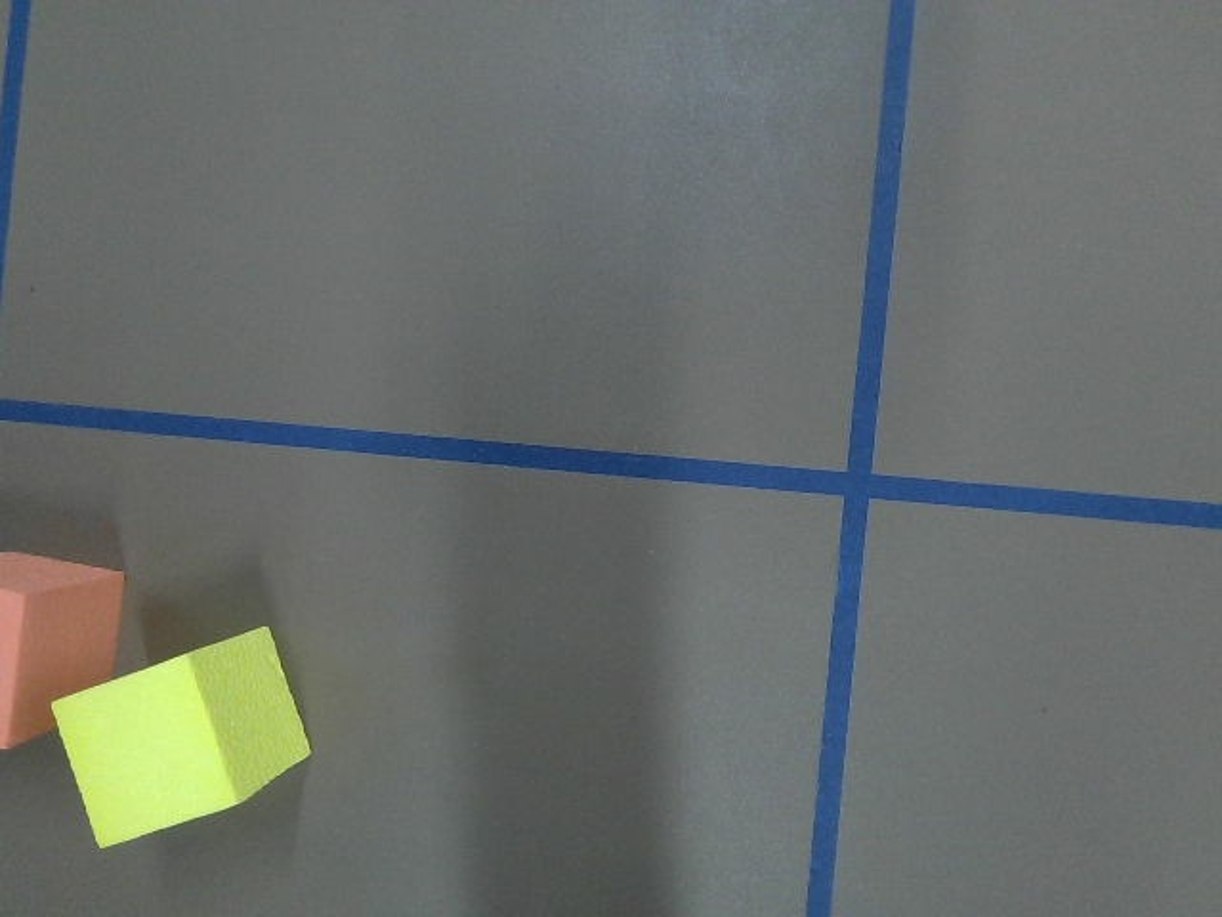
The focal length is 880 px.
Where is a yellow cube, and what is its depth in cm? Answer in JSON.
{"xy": [172, 744], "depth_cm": 33.2}
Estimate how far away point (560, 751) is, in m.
0.379
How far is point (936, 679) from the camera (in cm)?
36.2
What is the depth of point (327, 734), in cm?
39.1
